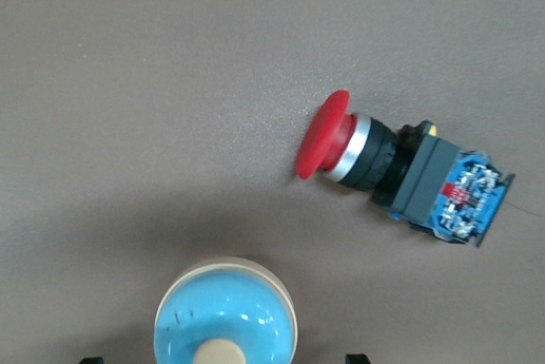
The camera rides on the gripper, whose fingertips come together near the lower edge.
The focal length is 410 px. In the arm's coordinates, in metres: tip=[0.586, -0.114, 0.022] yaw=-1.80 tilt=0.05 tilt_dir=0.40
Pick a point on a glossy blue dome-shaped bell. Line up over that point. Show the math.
Glossy blue dome-shaped bell: pixel (227, 346)
Spot straight below the gripper: (225, 363)
Gap right in the image ≈ 0.002 m
Gap up in the image ≈ 0.011 m
Image right, in the arm's axes = (cos(yaw), sin(yaw)) = (cos(-1.80), sin(-1.80)) = (-0.227, -0.974)
Image up, in the arm's axes = (-sin(yaw), cos(yaw)) = (0.974, -0.227)
Move = gap right × image right + gap up × image up = 0.002 × (-0.227, -0.974) + 0.011 × (0.974, -0.227) = (0.010, -0.004) m
New position = tip + move = (0.586, -0.114) + (0.010, -0.004) = (0.596, -0.118) m
Distance to move = √(0.010² + (-0.004)²) = 0.011 m
Lined up to begin with (within 0.02 m)? 0.011 < 0.02, so yes
